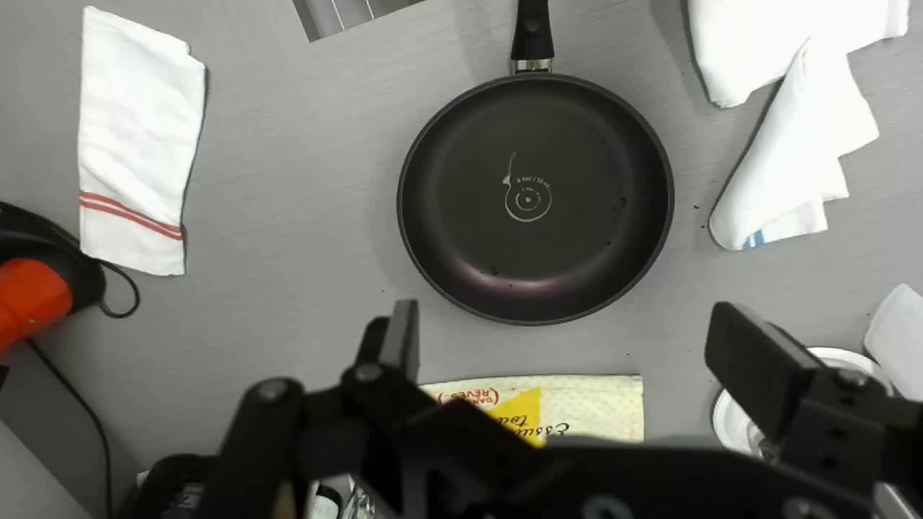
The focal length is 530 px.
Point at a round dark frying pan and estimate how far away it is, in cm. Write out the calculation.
Location: (536, 186)
Edge pixels: (443, 108), (650, 265)
Size in pixels = √((650 − 443)² + (265 − 108)²) = 260 px
Actual size ≈ 31.1 cm
Depth = focal length × actual size / size in pixels = 530 × 31.1 / 260 = 63.4 cm
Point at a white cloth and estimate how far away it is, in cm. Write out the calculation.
Location: (142, 80)
Edge pixels: (78, 138), (196, 144)
Size in pixels = √((196 − 78)² + (144 − 138)²) = 118 px
Actual size ≈ 14.9 cm
Depth = focal length × actual size / size in pixels = 530 × 14.9 / 118 = 66.9 cm
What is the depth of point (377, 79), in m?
0.618
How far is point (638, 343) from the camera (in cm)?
75.1
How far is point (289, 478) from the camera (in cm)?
8.8
